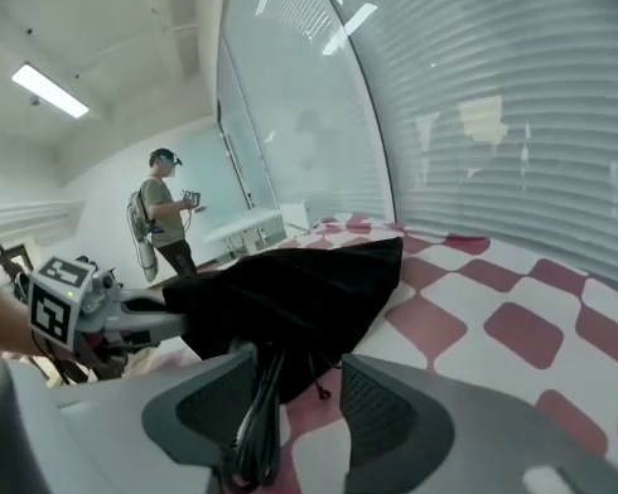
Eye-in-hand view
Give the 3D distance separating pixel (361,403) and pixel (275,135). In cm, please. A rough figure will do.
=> approx. 117 centimetres
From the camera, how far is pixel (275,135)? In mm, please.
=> approx. 987 millimetres
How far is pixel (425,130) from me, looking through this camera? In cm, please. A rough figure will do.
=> approx. 33 centimetres
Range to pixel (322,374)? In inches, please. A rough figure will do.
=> approx. 6 inches
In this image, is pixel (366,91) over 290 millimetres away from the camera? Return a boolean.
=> true
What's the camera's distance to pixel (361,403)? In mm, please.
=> approx. 78 millimetres
